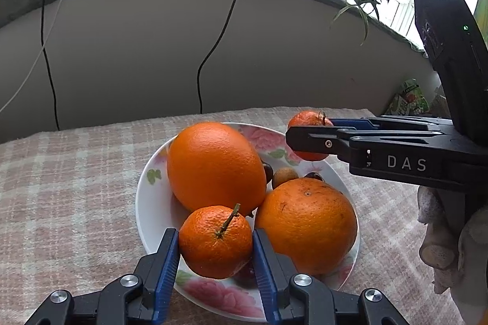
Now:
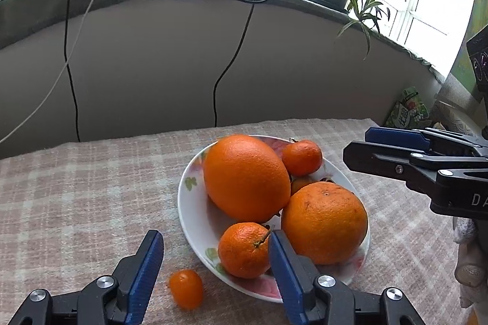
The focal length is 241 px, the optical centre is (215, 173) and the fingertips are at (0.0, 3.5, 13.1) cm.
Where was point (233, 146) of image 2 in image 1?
[197, 135]
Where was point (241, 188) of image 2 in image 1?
[205, 183]
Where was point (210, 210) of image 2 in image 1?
[174, 207]
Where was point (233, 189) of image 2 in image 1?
[196, 184]
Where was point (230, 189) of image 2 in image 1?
[193, 184]
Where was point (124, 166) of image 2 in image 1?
[93, 156]
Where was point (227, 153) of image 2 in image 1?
[190, 143]
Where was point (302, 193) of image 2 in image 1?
[280, 190]
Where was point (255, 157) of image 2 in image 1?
[222, 149]
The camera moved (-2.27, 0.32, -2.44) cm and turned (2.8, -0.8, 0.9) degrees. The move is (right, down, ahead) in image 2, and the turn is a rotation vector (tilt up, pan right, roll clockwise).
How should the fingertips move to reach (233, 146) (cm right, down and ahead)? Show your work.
In image 1: (197, 135)
Lens distortion: small
With the camera's turn undone = (197, 135) rotated by (-2.8, 0.8, -0.9) degrees = (200, 147)
Disparity in x = 200 - 233 = -33 px
Pixels from centre = 200 - 215 = -15 px
Depth = (focal length × move right - pixels from centre × move ahead) / disparity = (241 × (-2.27) - (-15) × (-2.44)) / (-33) = (-547.07 - 36.6) / (-33) = -583.67 / (-33) = 17.7 cm
Right of the camera = (x - centre x) × depth / focal length = (233 - 215) × 17.7 / 241 = 1.3 cm
Down from the camera = (y - centre y) × depth / focal length = (146 - 173) × 17.7 / 241 = -2.0 cm
Offset = (right, down, depth) - fingertips = (1.3, -2.0, 17.7) - (0.0, 3.5, 13.1) = (1.3, -5.5, 4.6) cm
Between the fingers? no
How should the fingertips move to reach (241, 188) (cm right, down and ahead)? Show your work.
In image 1: (205, 183)
Lens distortion: small
With the camera's turn undone = (205, 183) rotated by (-2.8, 0.8, -0.9) degrees = (209, 195)
Disparity in x = 209 - 241 = -32 px
Pixels from centre = 209 - 215 = -6 px
Depth = (focal length × move right - pixels from centre × move ahead) / disparity = (241 × (-2.27) - (-6) × (-2.44)) / (-32) = (-547.07 - 14.64) / (-32) = -561.71 / (-32) = 17.6 cm
Right of the camera = (x - centre x) × depth / focal length = (241 - 215) × 17.6 / 241 = 1.9 cm
Down from the camera = (y - centre y) × depth / focal length = (188 - 173) × 17.6 / 241 = 1.1 cm
Offset = (right, down, depth) - fingertips = (1.9, 1.1, 17.6) - (0.0, 3.5, 13.1) = (1.9, -2.4, 4.5) cm
Between the fingers? no
